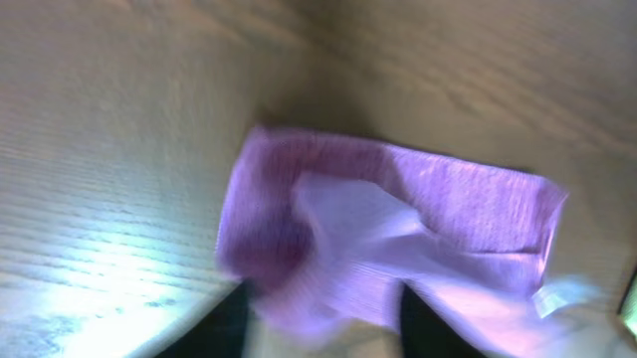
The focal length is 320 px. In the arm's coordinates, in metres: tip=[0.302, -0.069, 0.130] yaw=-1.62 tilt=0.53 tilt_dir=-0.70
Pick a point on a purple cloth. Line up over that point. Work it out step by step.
Purple cloth: pixel (488, 208)
Going straight down, the gripper lands at: (253, 219)
Error right in the picture: about 0.207 m
Error up in the picture: about 0.001 m
Picture right, in the arm's axes = (cos(yaw), sin(yaw)) = (cos(-1.62), sin(-1.62)) = (-0.049, -0.999)
Picture up, in the arm's axes = (-sin(yaw), cos(yaw)) = (0.999, -0.049)
Move = error right * picture right + error up * picture up = 0.207 * (-0.049, -0.999) + 0.001 * (0.999, -0.049) = (-0.009, -0.207) m
New position = tip + move = (0.302, -0.069) + (-0.009, -0.207) = (0.293, -0.276) m
Distance to move = sqrt((-0.009)^2 + (-0.207)^2) = 0.207 m
Lined up before the move (within 0.02 m)? 0.207 >= 0.02, so no
